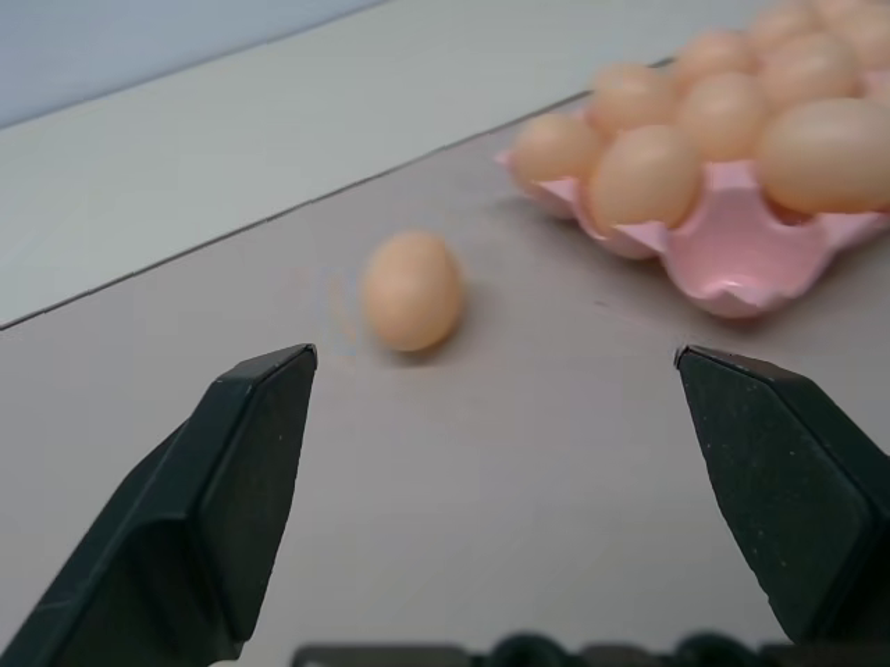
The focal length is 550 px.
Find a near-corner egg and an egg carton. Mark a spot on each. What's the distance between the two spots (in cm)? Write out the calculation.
Near-corner egg: at (647, 179), depth ≈ 19.1 cm
Egg carton: at (740, 263), depth ≈ 18.5 cm
Offset across the image ≈ 4.2 cm
Depth offset = 19.1 − 18.5 = 0.6 cm
Straight-line distance = √(offset across the image² + depth offset²) = √(4.2² + 0.6²) = 4.2 cm
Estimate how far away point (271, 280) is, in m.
0.256
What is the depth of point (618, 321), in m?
0.198
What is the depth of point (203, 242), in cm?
29.4
